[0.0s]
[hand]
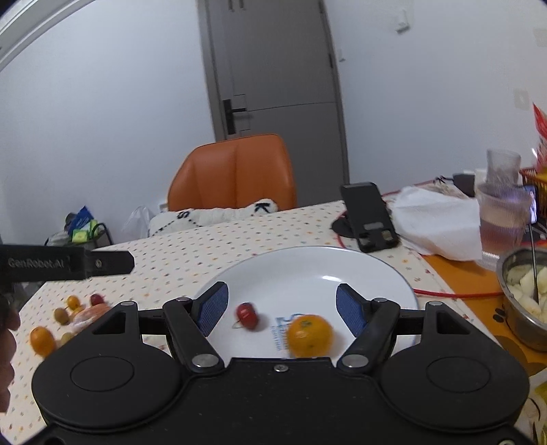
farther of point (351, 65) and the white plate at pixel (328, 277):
Point (351, 65)
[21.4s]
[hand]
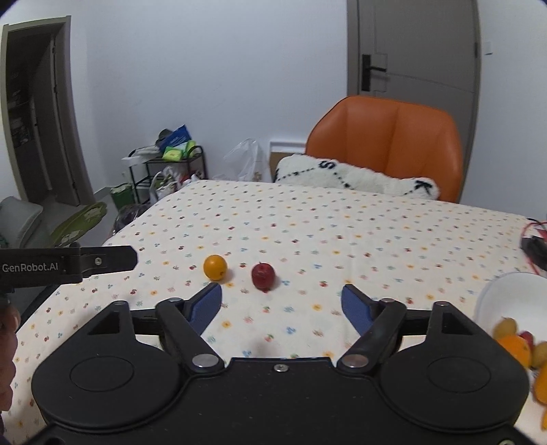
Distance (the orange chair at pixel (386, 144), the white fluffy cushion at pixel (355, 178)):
16.9 centimeters
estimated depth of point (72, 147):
179.5 centimeters
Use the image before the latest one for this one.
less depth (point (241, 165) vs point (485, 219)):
Point (485, 219)
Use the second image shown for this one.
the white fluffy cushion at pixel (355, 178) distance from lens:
66.0 centimeters
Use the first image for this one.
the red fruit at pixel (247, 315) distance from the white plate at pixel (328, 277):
10.1 centimeters
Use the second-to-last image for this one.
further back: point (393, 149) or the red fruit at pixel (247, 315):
Point (393, 149)
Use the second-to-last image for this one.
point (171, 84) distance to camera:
140.4 centimeters
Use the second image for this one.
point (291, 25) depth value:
121.5 centimeters
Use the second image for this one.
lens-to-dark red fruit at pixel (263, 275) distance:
23.9 centimeters
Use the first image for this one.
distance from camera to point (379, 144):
125.8 centimeters
